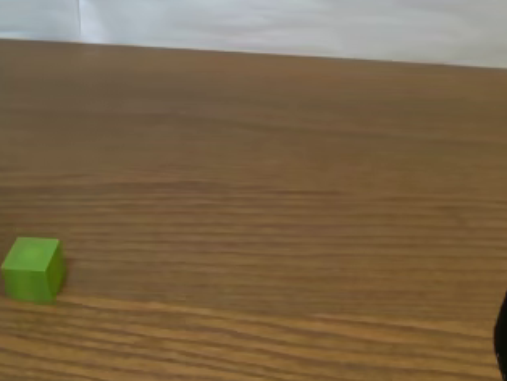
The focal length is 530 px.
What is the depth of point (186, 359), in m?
0.285
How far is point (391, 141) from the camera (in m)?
0.487
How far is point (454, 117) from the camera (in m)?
0.531
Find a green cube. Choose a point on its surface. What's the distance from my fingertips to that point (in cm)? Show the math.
Where the fingertips would meet: at (236, 311), depth ≈ 9.9 cm
Green cube: at (33, 267), depth ≈ 30.2 cm
Ahead = object depth - fingertip depth = 30.2 - 9.9 = 20.3 cm
Right of the fingertips ≈ -11.6 cm
Down from the fingertips ≈ 3.7 cm
Total distance = √(ahead² + right² + down²) = √(20.3² + (-11.6)² + 3.7²) = 23.7 cm
